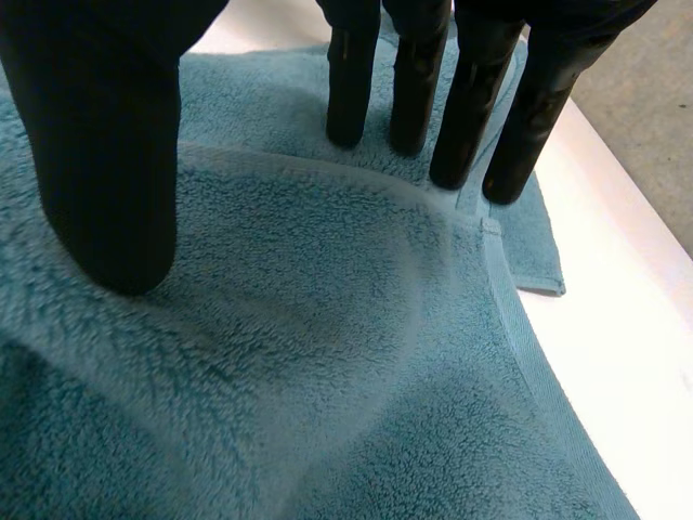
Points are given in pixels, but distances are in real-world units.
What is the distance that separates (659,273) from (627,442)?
0.272m

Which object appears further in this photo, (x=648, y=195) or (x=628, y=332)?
(x=648, y=195)

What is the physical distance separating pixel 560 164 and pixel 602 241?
0.113 metres

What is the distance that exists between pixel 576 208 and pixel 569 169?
0.080 meters

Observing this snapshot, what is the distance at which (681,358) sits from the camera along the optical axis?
0.380 m

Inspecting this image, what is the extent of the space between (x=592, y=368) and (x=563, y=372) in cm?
3.5

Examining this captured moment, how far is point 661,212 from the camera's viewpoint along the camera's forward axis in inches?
23.13

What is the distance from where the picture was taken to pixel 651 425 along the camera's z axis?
0.300 meters

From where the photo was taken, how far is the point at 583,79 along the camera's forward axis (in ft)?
2.281

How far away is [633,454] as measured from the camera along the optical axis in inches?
10.74

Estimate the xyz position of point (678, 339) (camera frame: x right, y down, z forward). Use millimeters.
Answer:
(316, 78, 398)

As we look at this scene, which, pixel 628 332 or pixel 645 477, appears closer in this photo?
pixel 645 477

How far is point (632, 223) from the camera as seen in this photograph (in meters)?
0.516

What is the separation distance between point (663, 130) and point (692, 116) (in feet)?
0.112

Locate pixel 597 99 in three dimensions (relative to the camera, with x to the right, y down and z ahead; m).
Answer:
(0.406, -0.251, 0.675)

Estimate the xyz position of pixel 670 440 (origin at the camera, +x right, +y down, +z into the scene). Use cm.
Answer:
(23.3, 13.1, 30.1)

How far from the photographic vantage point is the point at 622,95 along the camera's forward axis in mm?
644

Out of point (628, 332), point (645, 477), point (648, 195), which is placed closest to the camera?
point (645, 477)

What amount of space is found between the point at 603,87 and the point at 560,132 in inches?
7.31

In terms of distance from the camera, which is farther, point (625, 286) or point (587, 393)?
point (625, 286)

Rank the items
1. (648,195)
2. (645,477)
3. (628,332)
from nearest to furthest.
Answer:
1. (645,477)
2. (628,332)
3. (648,195)

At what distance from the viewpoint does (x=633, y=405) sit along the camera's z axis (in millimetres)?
303

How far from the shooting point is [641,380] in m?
0.326
